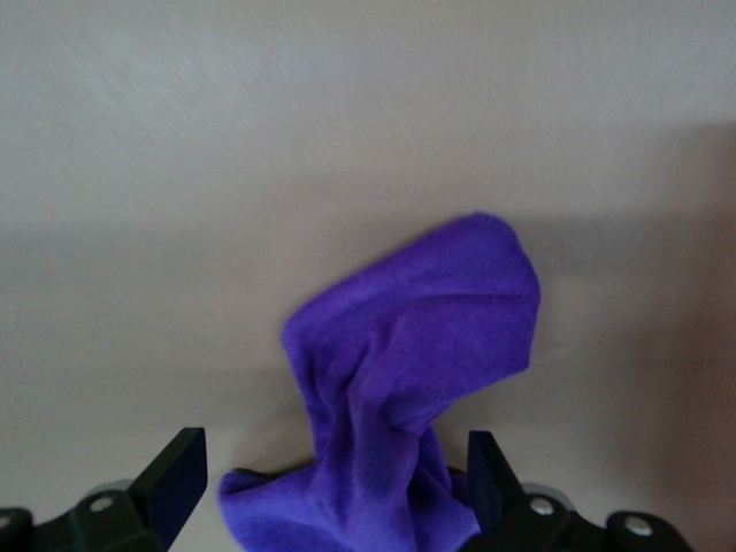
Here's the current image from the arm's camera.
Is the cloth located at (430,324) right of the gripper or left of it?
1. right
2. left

1

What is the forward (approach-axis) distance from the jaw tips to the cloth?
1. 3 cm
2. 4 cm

1

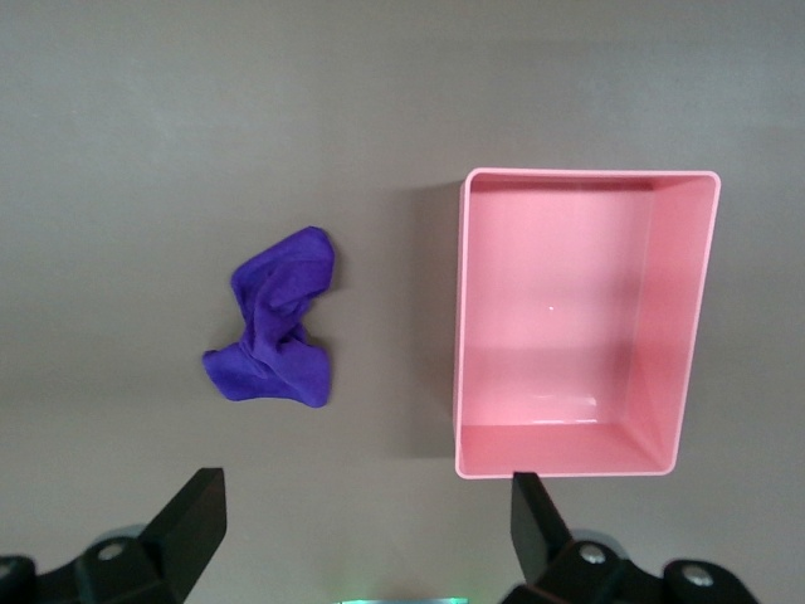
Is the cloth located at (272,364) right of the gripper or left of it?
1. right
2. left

2

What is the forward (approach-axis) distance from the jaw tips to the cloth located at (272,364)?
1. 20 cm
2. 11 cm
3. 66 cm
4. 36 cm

4

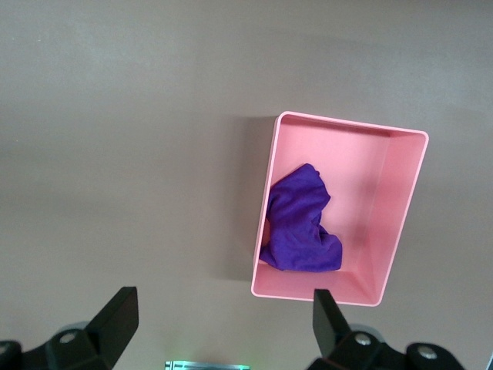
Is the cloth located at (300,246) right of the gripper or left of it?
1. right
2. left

1

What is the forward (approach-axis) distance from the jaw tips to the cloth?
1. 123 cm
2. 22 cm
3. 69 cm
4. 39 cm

4

